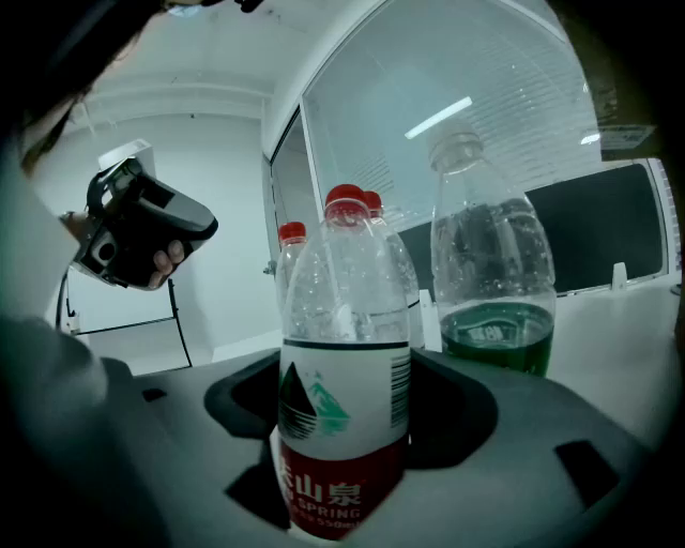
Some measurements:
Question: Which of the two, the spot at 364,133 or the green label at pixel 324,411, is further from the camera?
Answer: spot at 364,133

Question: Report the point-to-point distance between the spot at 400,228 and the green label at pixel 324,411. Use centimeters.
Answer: 64.3

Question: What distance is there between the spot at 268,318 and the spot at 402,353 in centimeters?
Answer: 196.0

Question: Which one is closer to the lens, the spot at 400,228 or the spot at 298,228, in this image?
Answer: spot at 298,228

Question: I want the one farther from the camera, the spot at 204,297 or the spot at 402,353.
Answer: spot at 204,297

